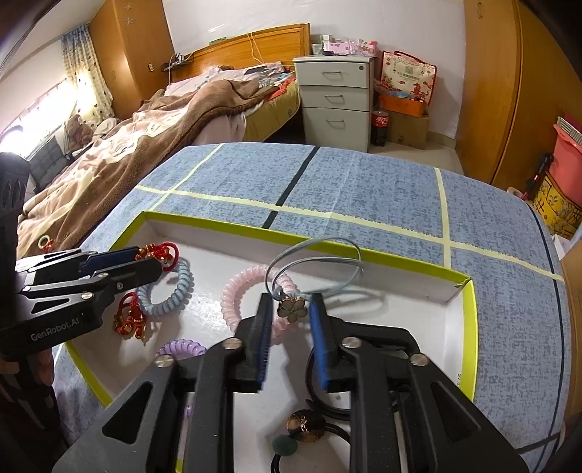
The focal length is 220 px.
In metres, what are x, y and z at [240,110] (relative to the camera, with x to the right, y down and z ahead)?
(-0.200, -0.547, 0.785)

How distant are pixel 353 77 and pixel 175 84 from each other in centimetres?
155.2

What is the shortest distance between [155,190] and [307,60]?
1070mm

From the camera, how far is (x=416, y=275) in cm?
11.7

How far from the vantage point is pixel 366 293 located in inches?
5.42

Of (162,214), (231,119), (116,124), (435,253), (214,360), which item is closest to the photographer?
(214,360)

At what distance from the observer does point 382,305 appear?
0.13 meters

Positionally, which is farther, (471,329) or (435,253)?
(435,253)

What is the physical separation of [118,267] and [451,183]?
31.6cm

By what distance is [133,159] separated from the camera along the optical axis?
0.51m

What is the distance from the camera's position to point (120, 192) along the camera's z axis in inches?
17.29

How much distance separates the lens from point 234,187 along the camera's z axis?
237 mm

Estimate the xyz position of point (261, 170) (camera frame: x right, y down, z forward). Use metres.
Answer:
(-0.033, -0.087, 0.250)

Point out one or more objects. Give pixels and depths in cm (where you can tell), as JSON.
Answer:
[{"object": "shallow white cardboard tray", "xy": [469, 328], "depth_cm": 8.6}, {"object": "glossy pink spiral coil", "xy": [236, 295], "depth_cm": 14.6}, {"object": "pale enamel flower charm", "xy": [292, 308], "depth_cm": 12.1}, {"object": "grey elastic hair tie", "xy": [320, 258]}]

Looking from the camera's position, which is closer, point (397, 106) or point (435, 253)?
point (435, 253)

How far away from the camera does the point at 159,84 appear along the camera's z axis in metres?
1.47

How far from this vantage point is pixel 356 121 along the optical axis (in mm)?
1046

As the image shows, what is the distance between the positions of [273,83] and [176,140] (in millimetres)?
841
